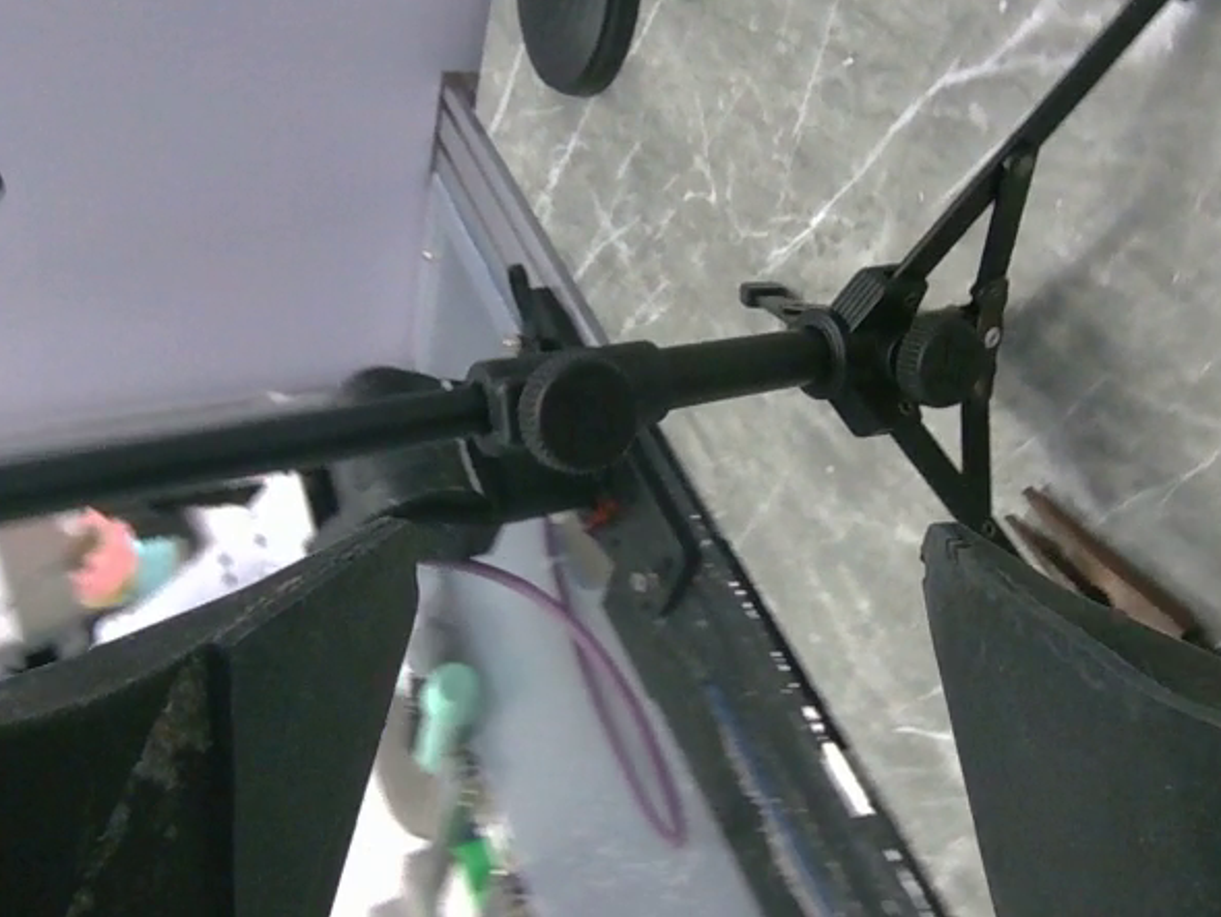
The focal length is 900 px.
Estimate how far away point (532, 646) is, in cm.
64.4
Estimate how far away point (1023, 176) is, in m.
0.213
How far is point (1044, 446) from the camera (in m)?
0.257
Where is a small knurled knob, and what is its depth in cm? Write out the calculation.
Location: (938, 361)
Endpoints: (905, 394), (974, 325)
Apparent size = √((974 − 905)² + (394 − 325)²) = 98 px
Physical size ≈ 2.3 cm
Distance from the camera = focal length × physical size / apparent size = 900 × 2.3 / 98 = 21.1 cm
